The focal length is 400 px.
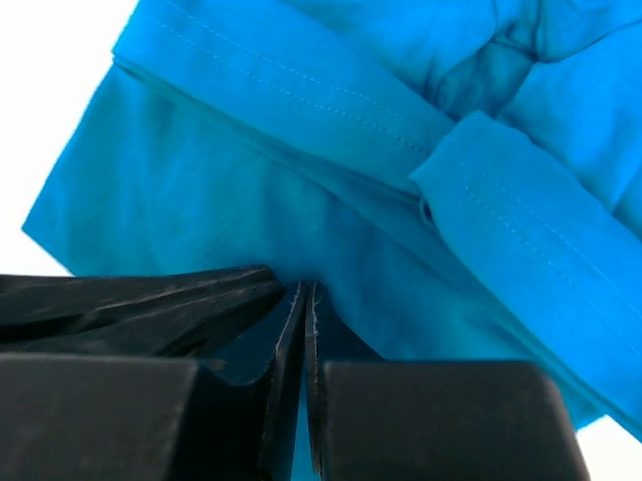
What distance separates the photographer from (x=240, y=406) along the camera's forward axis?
0.149 feet

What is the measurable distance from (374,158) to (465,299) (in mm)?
52

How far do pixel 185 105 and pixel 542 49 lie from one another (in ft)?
0.37

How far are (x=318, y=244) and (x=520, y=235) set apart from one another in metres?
0.06

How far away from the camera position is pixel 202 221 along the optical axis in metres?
0.14

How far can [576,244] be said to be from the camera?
10.3 cm

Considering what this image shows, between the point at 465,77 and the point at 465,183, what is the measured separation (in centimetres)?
4.0

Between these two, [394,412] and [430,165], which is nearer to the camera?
[394,412]

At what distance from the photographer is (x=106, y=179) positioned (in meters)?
0.16

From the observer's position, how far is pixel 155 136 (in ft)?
0.49

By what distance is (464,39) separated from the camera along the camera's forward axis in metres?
0.12

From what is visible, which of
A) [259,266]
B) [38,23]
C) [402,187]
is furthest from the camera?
[38,23]

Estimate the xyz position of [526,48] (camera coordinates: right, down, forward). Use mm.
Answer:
(60, -56, 118)

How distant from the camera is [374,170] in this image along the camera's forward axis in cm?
11.5

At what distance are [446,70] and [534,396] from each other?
0.358 feet

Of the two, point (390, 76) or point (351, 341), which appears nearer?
point (351, 341)

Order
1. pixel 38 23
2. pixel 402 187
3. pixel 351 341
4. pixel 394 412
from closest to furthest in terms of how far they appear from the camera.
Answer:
pixel 394 412 < pixel 351 341 < pixel 402 187 < pixel 38 23

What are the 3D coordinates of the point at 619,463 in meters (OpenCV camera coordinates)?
(0.112, 0.083, 0.147)

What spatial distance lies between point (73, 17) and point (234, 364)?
0.16 metres

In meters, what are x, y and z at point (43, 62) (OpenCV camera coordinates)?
(-0.116, -0.075, 0.169)

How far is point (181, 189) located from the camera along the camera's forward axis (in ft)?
0.48

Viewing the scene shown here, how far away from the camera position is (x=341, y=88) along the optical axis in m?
0.12
